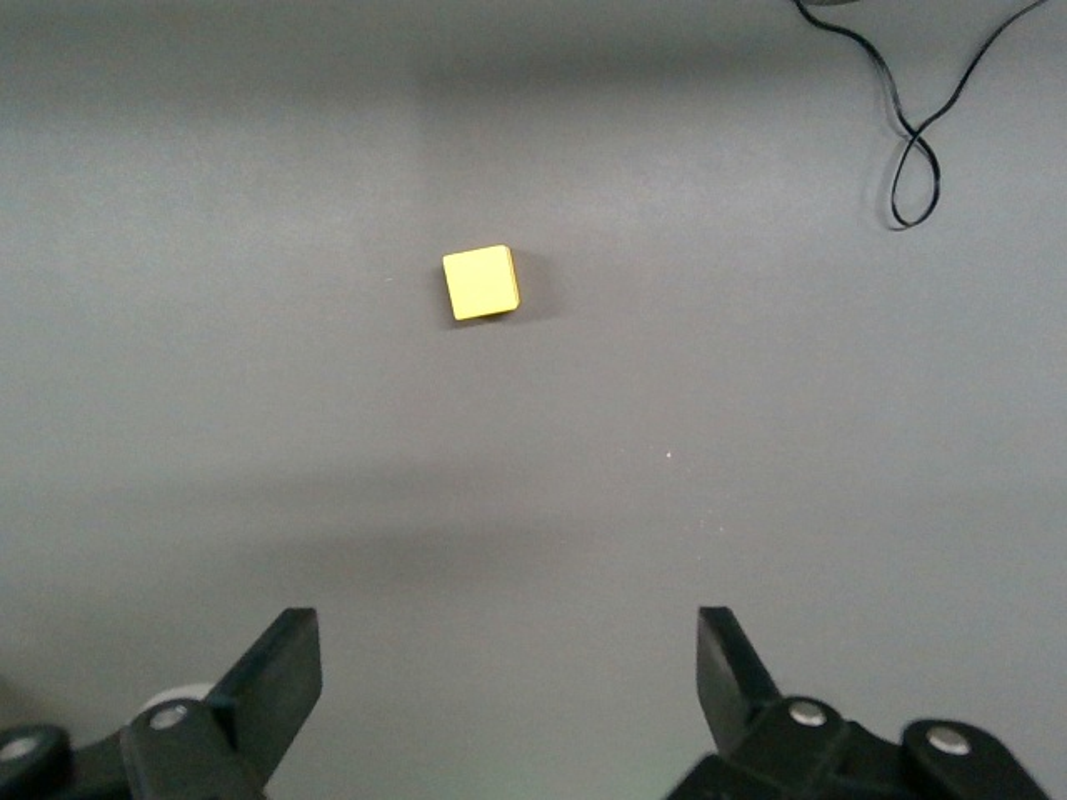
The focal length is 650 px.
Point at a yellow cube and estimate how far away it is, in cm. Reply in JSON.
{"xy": [479, 275], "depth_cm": 50.0}
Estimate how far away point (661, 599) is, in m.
0.600
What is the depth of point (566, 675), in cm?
61.7
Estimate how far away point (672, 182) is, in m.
0.530
